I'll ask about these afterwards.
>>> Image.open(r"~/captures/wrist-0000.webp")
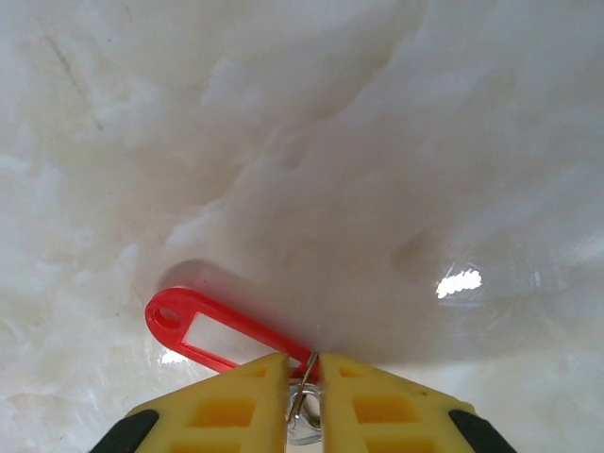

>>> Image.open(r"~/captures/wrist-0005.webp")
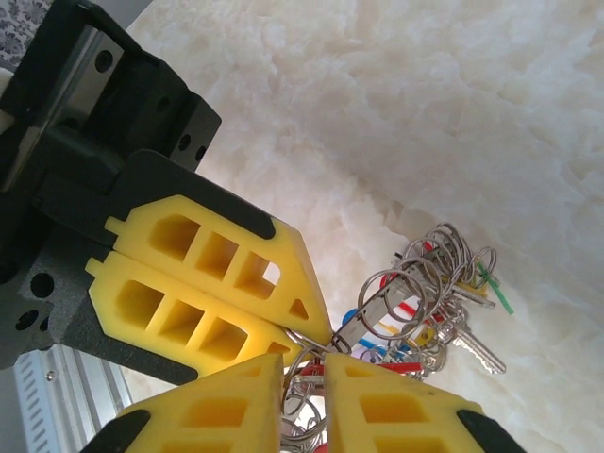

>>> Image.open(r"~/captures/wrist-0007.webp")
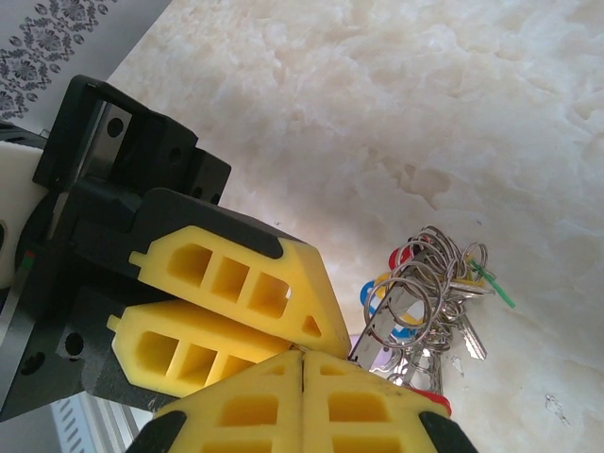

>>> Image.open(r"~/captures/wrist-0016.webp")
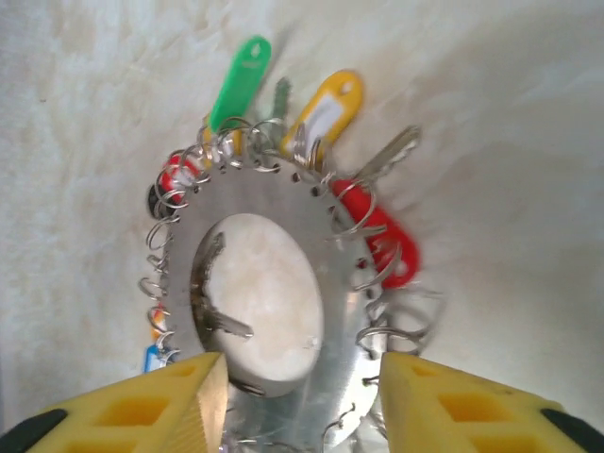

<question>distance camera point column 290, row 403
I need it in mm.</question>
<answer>171mm</answer>
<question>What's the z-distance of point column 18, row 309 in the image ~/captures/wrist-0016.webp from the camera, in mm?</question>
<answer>471mm</answer>
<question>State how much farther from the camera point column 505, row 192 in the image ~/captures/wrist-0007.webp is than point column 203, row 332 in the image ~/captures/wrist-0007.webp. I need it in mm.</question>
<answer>149mm</answer>
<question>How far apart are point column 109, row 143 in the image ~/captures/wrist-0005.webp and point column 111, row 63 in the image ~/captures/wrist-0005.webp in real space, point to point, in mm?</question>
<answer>23mm</answer>
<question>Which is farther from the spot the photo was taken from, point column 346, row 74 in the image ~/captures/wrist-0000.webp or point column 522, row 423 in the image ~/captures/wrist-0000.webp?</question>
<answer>point column 522, row 423 in the image ~/captures/wrist-0000.webp</answer>
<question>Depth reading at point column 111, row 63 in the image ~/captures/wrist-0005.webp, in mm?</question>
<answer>104mm</answer>
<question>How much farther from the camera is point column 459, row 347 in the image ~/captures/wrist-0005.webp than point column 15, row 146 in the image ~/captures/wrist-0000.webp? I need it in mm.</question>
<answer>145mm</answer>
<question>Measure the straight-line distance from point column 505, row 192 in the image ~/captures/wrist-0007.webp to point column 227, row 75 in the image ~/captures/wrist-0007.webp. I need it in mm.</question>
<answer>331mm</answer>
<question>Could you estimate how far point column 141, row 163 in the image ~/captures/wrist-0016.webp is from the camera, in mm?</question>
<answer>258mm</answer>
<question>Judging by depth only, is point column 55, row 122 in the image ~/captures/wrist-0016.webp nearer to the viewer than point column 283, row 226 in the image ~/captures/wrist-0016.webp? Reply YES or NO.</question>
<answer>NO</answer>
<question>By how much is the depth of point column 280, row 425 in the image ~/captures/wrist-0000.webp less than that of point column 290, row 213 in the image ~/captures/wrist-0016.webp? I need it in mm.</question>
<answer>82mm</answer>
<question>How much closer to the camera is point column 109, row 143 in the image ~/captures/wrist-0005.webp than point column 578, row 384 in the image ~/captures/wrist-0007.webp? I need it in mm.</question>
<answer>87mm</answer>
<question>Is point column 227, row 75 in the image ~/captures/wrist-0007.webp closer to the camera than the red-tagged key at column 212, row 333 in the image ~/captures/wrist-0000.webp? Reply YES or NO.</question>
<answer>NO</answer>
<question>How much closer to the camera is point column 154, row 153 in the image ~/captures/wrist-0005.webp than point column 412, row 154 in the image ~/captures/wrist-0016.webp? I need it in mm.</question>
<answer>42mm</answer>
